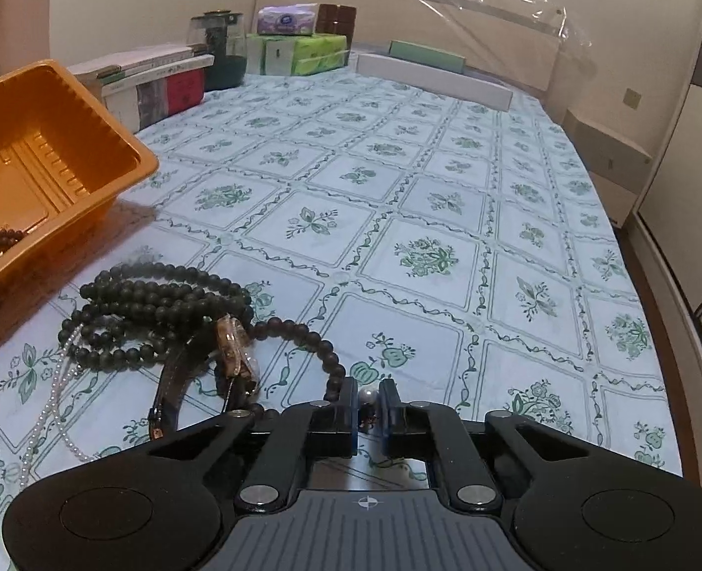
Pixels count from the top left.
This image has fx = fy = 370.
Estimate the camera's range to the gold-faced watch at (x=231, y=346). No need to be exact.
6 inches.
how far apart the long white box at (x=431, y=78) and the green-flowered cloth at (x=418, y=254)
No need to be exact.
26 inches.
Estimate how far from the lens the long white box at (x=431, y=78) is. No need to be exact.
29 inches.
If I'm looking through this camera, how far away is the green-flowered cloth at (x=418, y=254)? No need to be exact.
11 inches.
How much distance separates the camera from the surface at (x=250, y=109)? No need to be exact.
20 inches.
Check whether the distance from the camera to the surface at (x=158, y=42) exceeds 90 inches.
No.
